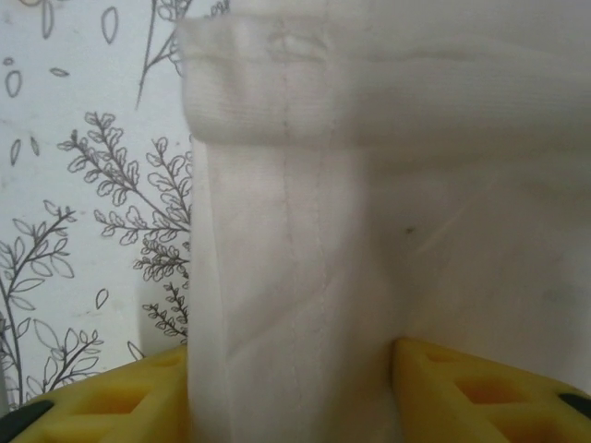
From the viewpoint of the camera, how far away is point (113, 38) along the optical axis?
0.072 m

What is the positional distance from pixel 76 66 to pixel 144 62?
0.046 feet

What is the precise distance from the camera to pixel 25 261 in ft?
0.274

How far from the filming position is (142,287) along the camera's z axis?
87 millimetres

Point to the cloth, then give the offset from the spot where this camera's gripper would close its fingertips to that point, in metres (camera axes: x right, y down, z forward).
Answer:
[369,185], offset (0.014, -0.043, -0.015)

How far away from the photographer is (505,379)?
0.228ft

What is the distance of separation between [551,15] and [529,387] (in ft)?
0.244

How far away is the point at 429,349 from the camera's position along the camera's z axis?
0.083m

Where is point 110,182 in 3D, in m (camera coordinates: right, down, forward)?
(-0.042, -0.009, 0.079)

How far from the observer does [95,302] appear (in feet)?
0.285

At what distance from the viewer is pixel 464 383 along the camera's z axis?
71mm

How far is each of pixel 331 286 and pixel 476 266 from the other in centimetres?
3.6

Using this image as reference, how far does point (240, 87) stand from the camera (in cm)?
6.9

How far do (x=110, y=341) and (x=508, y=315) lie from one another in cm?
10.0

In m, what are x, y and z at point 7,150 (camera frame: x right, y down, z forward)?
(-0.062, -0.015, 0.077)
